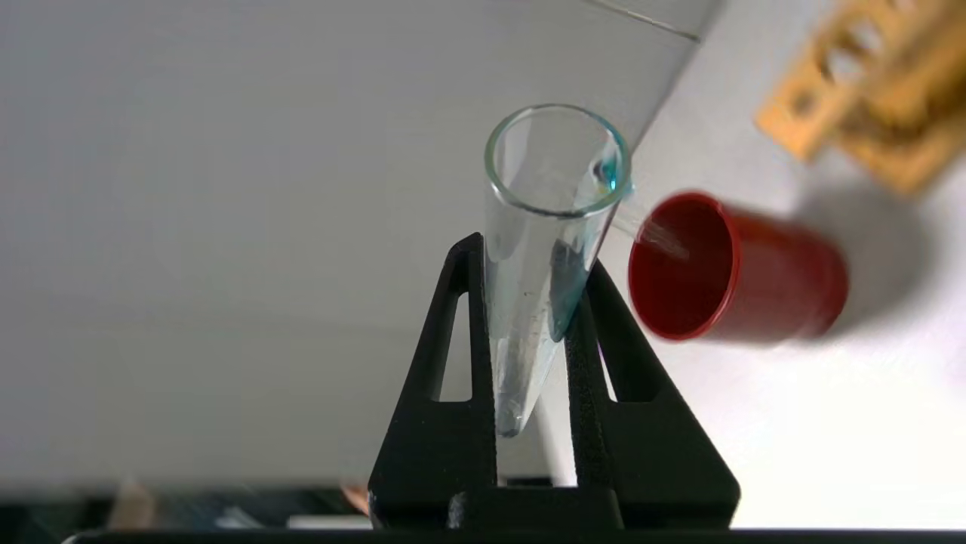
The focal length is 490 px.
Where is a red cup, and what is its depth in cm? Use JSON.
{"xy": [736, 276], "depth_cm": 22.9}
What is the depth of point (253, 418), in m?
0.685
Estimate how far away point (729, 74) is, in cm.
36.2
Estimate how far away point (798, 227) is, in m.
0.268
